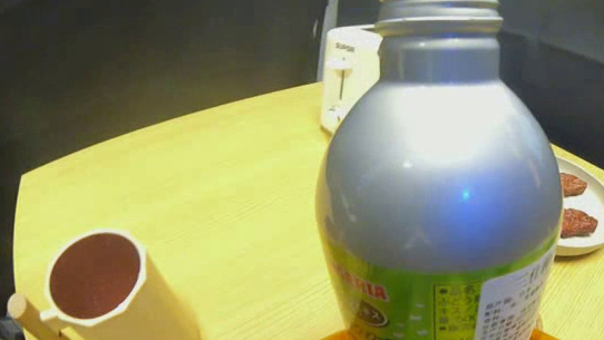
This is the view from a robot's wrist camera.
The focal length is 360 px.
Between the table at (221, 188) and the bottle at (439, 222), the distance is 16.0 inches.
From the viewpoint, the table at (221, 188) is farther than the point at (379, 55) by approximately 14.5 inches.
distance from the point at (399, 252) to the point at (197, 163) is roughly 19.1 inches
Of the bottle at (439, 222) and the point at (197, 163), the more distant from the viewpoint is the point at (197, 163).
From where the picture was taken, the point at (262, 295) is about 11.5 inches away.
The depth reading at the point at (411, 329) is 3.0 inches.
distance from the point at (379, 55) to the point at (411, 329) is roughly 3.0 inches
